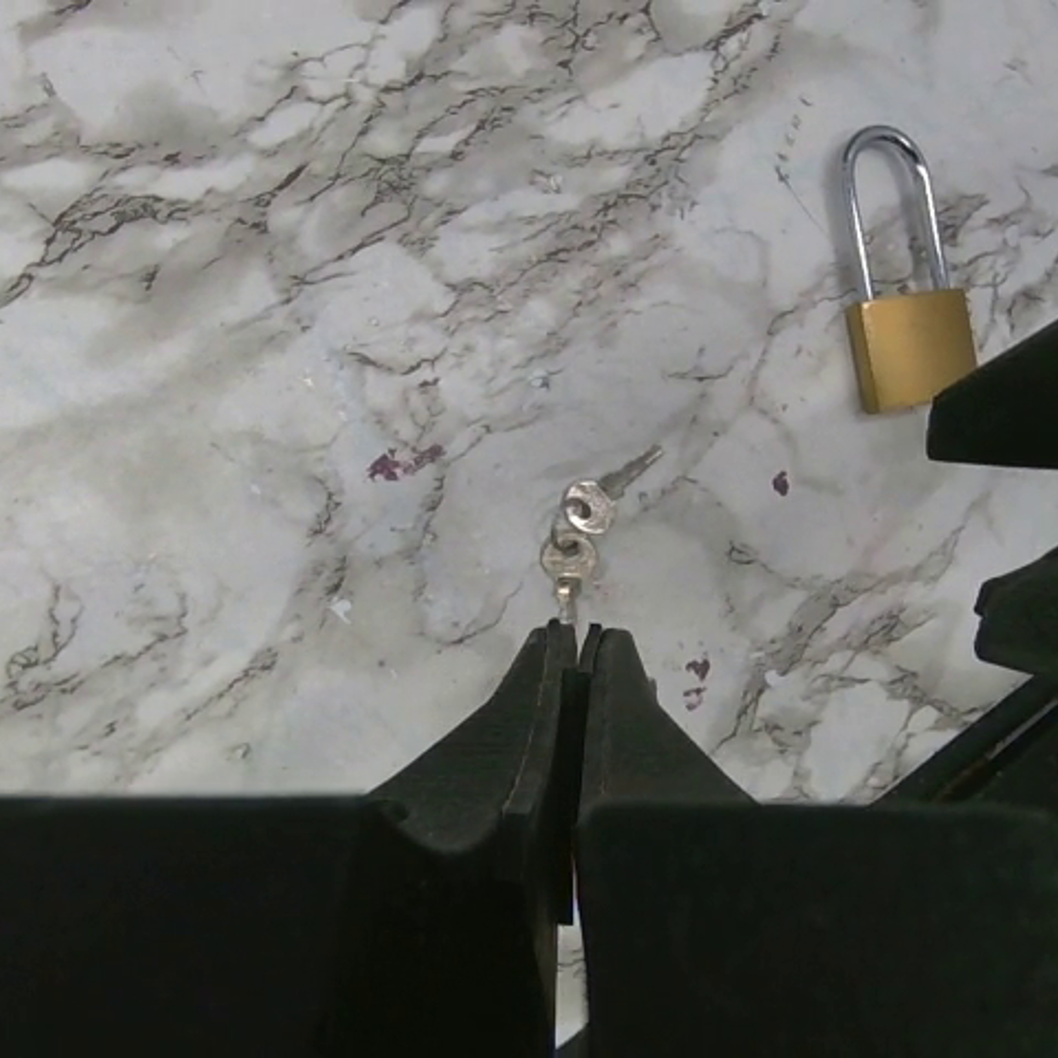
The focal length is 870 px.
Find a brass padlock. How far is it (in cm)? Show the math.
Location: (913, 340)
Opposite edges: (872, 126), (923, 401)
Size in pixels = √((923 − 872)² + (401 − 126)²) = 280 px
Actual size ≈ 11.4 cm
Distance = focal length × actual size / size in pixels = 870 × 11.4 / 280 = 35.4 cm
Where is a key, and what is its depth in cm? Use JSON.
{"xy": [589, 501], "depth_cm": 30.5}
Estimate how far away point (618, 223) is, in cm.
31.1
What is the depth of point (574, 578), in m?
0.303
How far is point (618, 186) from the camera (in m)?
0.311
